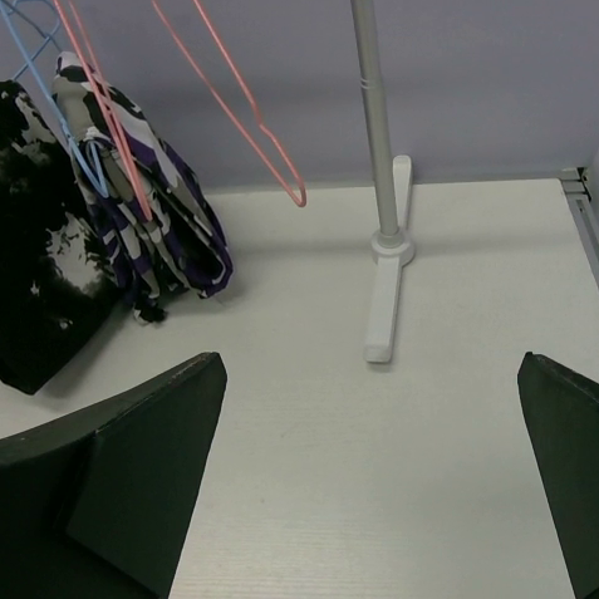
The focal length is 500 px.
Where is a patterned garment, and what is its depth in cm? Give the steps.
Position in the image: (43, 291)
Edge pixels: (45, 124), (45, 382)
Size in the image = 382 - 124 = 258 px
Physical size ≈ 28.8 cm
Distance = focal length × physical size / size in the image = 500 × 28.8 / 258 = 55.8 cm
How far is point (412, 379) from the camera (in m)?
0.567
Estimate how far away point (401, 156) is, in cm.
77.6
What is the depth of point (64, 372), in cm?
60.5
